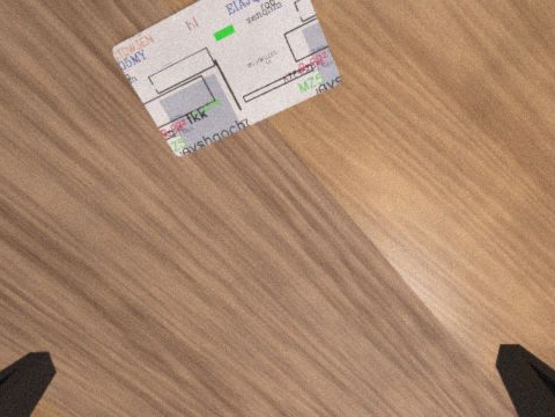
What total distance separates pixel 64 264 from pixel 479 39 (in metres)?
0.24

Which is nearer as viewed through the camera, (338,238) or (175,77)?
(175,77)

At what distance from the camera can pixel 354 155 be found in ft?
0.63

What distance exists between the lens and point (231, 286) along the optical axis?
0.754 feet

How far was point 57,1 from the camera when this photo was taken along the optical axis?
0.17 meters

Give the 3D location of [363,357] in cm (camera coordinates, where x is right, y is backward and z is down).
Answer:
(5.5, -24.9, 9.4)

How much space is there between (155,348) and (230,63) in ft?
0.58

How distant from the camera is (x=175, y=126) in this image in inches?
7.47

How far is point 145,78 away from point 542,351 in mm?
277

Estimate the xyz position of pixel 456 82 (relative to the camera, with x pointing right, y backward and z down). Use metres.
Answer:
(0.080, -0.173, -0.056)

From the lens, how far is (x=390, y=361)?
0.819ft

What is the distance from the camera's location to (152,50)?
0.576 ft

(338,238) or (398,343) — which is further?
(398,343)

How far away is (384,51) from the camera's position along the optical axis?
0.17m

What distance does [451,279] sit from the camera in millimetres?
220

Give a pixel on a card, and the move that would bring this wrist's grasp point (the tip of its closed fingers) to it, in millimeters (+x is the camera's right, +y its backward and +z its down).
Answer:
[227, 66], offset (-21, -85, -96)

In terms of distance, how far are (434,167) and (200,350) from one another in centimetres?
17.7
